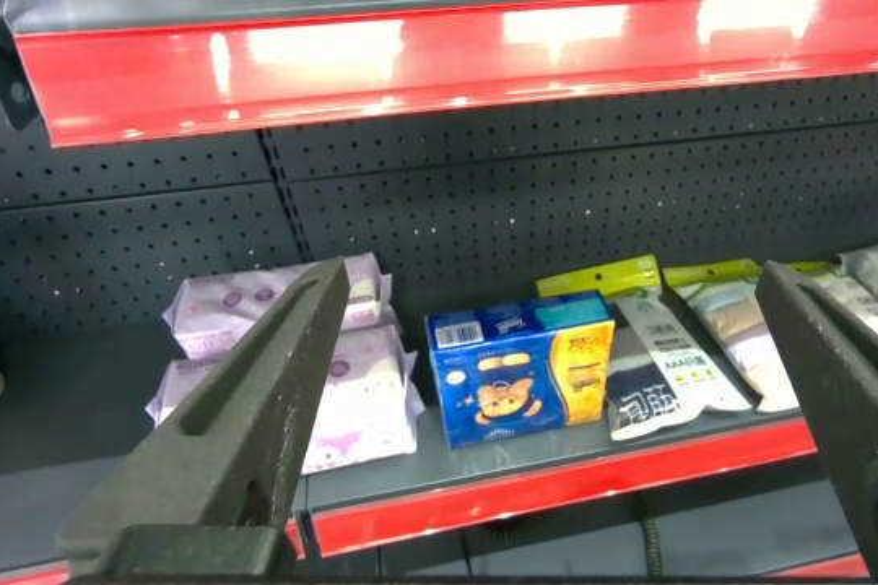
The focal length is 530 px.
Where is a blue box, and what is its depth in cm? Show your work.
Pixel: (517, 371)
Edge pixels: (436, 382), (611, 351)
Span in the image = √((611 − 436)² + (382 − 351)²) = 178 px
True span ≈ 16.1 cm
Distance from the camera = focal length × true span ÷ span in the image = 530 × 16.1 ÷ 178 = 47.9 cm
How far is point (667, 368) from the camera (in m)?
0.559
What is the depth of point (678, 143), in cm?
62.1
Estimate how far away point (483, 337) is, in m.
0.452
